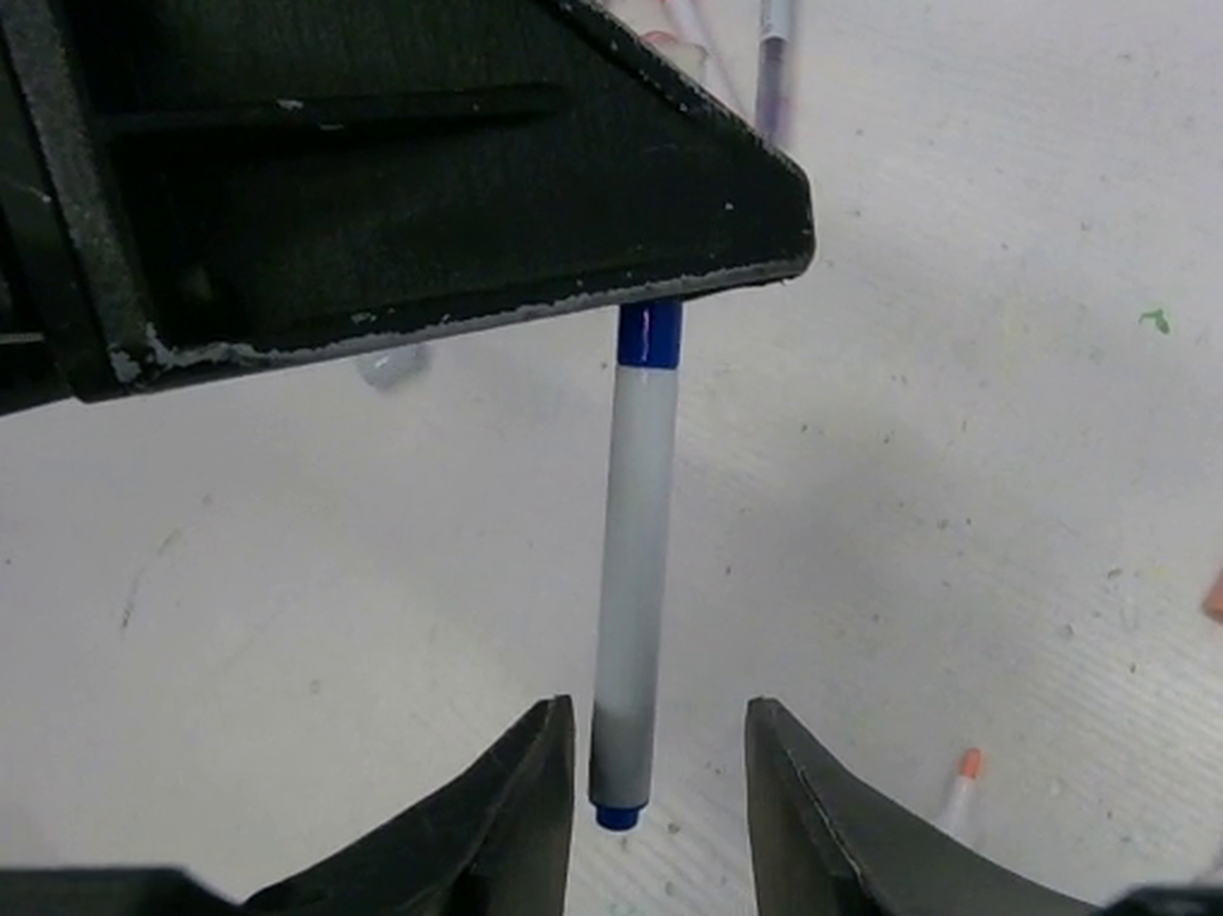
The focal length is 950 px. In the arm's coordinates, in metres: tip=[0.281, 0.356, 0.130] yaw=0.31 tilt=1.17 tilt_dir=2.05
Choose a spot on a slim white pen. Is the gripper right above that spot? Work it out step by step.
Slim white pen: pixel (640, 556)
Spot straight below the gripper: (656, 684)
Gap right in the image ≈ 0.006 m
Gap up in the image ≈ 0.014 m
Image right, in the arm's axes = (cos(yaw), sin(yaw)) = (cos(0.31), sin(0.31)) = (0.952, 0.305)
Image up, in the arm's axes = (-sin(yaw), cos(yaw)) = (-0.305, 0.952)
Move = gap right · image right + gap up · image up = 0.006 · (0.952, 0.305) + 0.014 · (-0.305, 0.952) = (0.001, 0.015) m
Goal = tip + move = (0.281, 0.356) + (0.001, 0.015) = (0.282, 0.371) m
Length of the move = √(0.001² + 0.015²) = 0.015 m
Lined up (within 0.02 m)? 0.015 < 0.02, so yes
